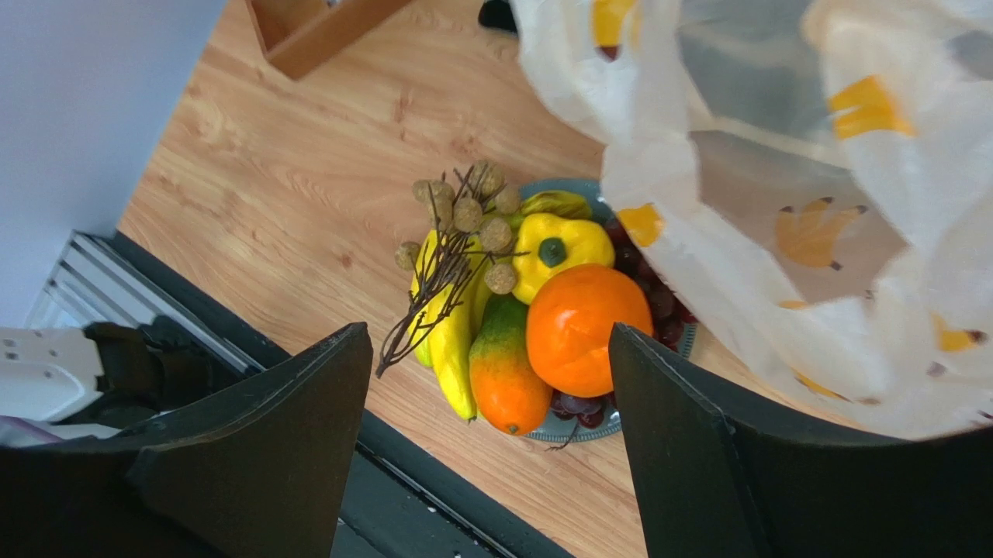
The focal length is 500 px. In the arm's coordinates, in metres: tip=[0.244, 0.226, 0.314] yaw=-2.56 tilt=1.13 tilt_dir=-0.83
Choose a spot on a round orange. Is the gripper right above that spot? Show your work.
Round orange: at (591, 297)
Where the gripper would land: (580, 361)
Gap right in the image ≈ 0.010 m
Gap up in the image ≈ 0.037 m
Image right, in the arm's axes = (cos(yaw), sin(yaw)) = (cos(-2.56), sin(-2.56)) = (-0.836, -0.549)
Image up, in the arm's axes = (-sin(yaw), cos(yaw)) = (0.549, -0.836)
Move = gap right * image right + gap up * image up = 0.010 * (-0.836, -0.549) + 0.037 * (0.549, -0.836) = (0.012, -0.036) m
Target = tip + move = (0.244, 0.226) + (0.012, -0.036) = (0.256, 0.190) m
Distance to move = sqrt(0.012^2 + (-0.036)^2) = 0.038 m
Lined up (within 0.02 m)? 0.038 >= 0.02, so no
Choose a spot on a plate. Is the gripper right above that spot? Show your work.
Plate: at (587, 435)
Where the gripper would land: (580, 361)
Gap right in the image ≈ -0.015 m
Gap up in the image ≈ -0.052 m
Image right, in the arm's axes = (cos(yaw), sin(yaw)) = (cos(-2.56), sin(-2.56)) = (-0.836, -0.549)
Image up, in the arm's axes = (-sin(yaw), cos(yaw)) = (0.549, -0.836)
Move = gap right * image right + gap up * image up = -0.015 * (-0.836, -0.549) + (-0.052) * (0.549, -0.836) = (-0.016, 0.052) m
Target = tip + move = (0.244, 0.226) + (-0.016, 0.052) = (0.228, 0.278) m
Distance to move = sqrt((-0.016)^2 + 0.052^2) = 0.054 m
Lined up (within 0.02 m)? 0.054 >= 0.02, so no
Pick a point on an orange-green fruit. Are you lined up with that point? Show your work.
Orange-green fruit: at (512, 394)
Where the gripper would land: (580, 361)
Gap right in the image ≈ -0.050 m
Gap up in the image ≈ -0.019 m
Image right, in the arm's axes = (cos(yaw), sin(yaw)) = (cos(-2.56), sin(-2.56)) = (-0.836, -0.549)
Image up, in the arm's axes = (-sin(yaw), cos(yaw)) = (0.549, -0.836)
Move = gap right * image right + gap up * image up = -0.050 * (-0.836, -0.549) + (-0.019) * (0.549, -0.836) = (0.031, 0.043) m
Target = tip + move = (0.244, 0.226) + (0.031, 0.043) = (0.275, 0.269) m
Distance to move = sqrt(0.031^2 + 0.043^2) = 0.053 m
Lined up (within 0.02 m)? 0.053 >= 0.02, so no
